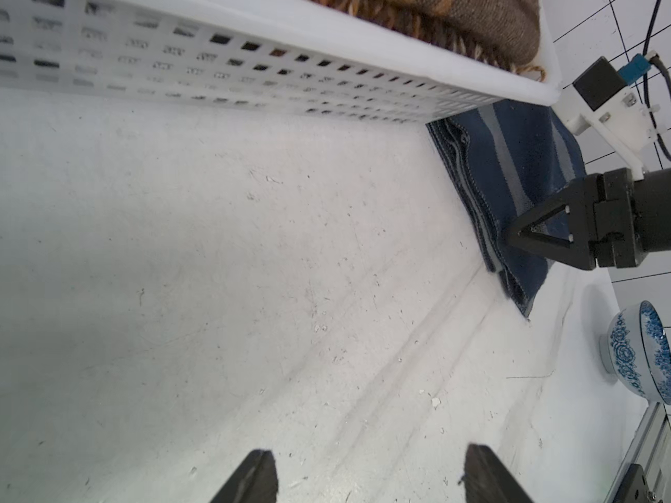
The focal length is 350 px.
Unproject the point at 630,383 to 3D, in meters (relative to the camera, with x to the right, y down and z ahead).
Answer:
(0.365, 0.154, 0.412)

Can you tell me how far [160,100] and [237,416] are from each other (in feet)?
0.476

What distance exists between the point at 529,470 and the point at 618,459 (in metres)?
0.235

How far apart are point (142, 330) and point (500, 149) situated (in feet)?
1.107

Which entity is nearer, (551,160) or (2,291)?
(2,291)

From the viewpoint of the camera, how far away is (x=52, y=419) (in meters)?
0.127

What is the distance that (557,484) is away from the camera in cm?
32.4

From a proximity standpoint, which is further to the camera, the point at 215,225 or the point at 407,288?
the point at 407,288

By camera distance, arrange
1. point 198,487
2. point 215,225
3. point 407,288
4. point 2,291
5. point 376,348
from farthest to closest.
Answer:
point 407,288 > point 376,348 > point 215,225 > point 198,487 > point 2,291

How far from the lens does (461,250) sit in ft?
1.031

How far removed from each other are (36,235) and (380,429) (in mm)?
195

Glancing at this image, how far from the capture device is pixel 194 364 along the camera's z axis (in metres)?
0.159

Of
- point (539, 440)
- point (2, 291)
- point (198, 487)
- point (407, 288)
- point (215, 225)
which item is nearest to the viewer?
point (2, 291)

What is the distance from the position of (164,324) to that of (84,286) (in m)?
0.033

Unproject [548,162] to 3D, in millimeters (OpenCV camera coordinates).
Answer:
(222, -86, 355)

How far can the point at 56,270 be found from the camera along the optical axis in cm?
13.8

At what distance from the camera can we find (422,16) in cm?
19.0

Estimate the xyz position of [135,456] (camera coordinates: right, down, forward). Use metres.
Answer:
(-0.078, 0.075, 0.139)

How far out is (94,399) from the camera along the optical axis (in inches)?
5.33

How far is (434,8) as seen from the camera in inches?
7.19

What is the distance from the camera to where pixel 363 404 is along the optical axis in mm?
211

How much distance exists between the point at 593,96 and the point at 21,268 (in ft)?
1.175

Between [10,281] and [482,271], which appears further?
[482,271]
